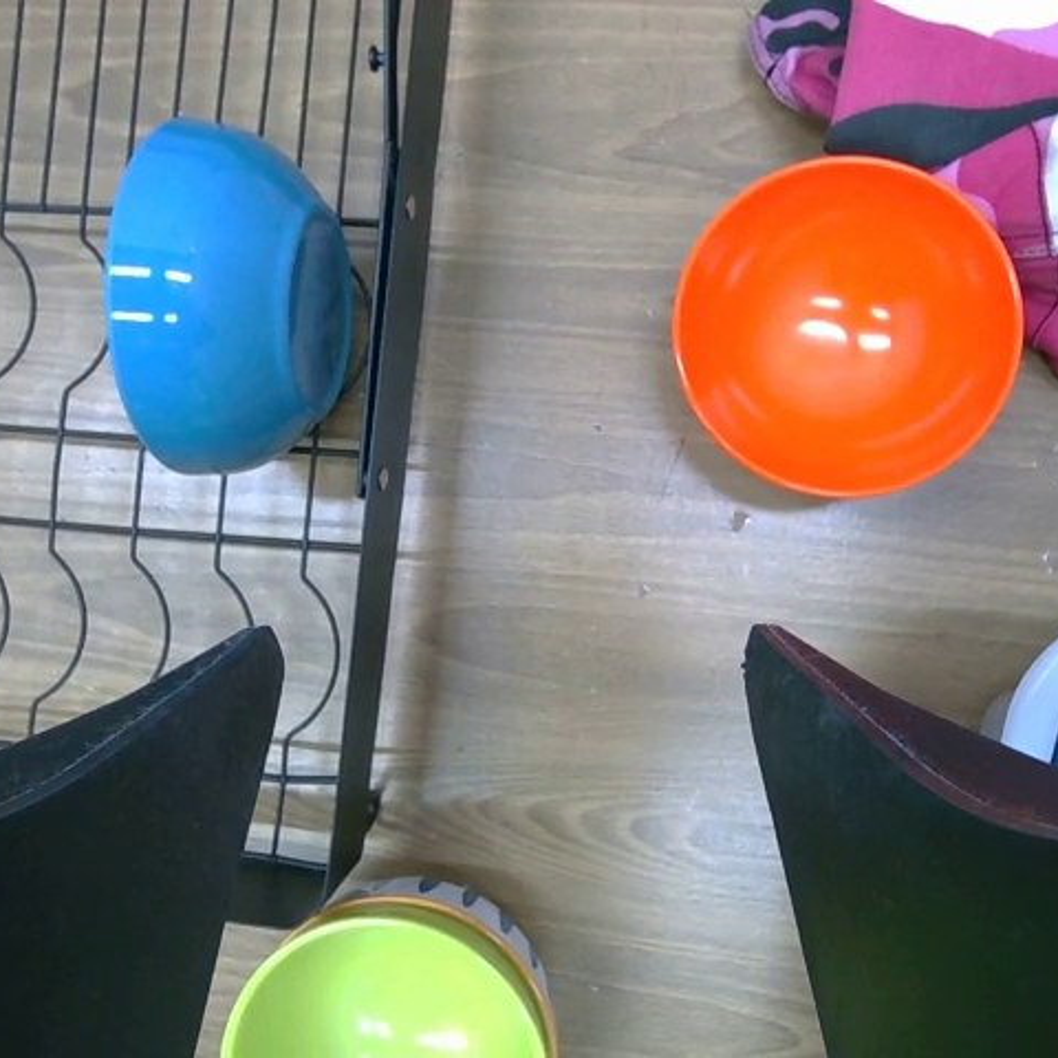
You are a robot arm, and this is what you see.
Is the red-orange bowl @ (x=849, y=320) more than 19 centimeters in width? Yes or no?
No

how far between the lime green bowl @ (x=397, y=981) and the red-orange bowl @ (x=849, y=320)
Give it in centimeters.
28.4 centimeters

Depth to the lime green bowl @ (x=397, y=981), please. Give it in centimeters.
30.4 centimeters

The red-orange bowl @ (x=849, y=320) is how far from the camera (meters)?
0.307 meters

